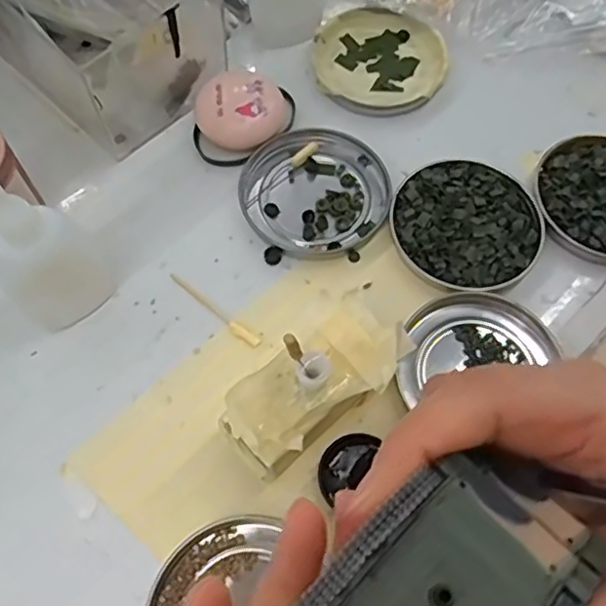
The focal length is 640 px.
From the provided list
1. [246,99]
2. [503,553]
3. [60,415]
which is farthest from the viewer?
[246,99]

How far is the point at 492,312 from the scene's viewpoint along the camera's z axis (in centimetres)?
31.6

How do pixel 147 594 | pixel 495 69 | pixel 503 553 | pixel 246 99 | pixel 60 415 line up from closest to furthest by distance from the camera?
pixel 503 553 → pixel 147 594 → pixel 60 415 → pixel 246 99 → pixel 495 69

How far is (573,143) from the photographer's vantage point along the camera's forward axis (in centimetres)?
35.6

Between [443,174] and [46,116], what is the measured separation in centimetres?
23.1

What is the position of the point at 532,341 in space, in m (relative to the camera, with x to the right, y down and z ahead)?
(0.112, 0.019, 0.311)

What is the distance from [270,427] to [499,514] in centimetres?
13.0

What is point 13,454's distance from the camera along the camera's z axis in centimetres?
29.4

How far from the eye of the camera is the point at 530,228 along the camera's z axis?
33.4 centimetres

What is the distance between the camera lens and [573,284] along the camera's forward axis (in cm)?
32.9

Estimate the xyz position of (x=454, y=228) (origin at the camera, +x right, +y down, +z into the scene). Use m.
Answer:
(0.078, -0.038, 0.330)

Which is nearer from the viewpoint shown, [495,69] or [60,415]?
[60,415]

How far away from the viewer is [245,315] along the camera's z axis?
12.60 inches

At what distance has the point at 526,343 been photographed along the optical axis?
0.312m

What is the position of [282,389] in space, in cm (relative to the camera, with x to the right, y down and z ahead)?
(-0.9, 3.6, 27.1)

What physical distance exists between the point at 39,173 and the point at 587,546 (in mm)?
322

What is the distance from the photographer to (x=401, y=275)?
0.328 meters

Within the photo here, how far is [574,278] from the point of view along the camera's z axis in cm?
33.0

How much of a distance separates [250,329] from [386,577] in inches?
7.33

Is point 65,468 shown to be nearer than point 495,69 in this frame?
Yes

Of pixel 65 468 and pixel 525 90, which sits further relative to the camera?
pixel 525 90

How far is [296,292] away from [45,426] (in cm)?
13.3

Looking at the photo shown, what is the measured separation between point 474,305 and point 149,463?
17.1 cm
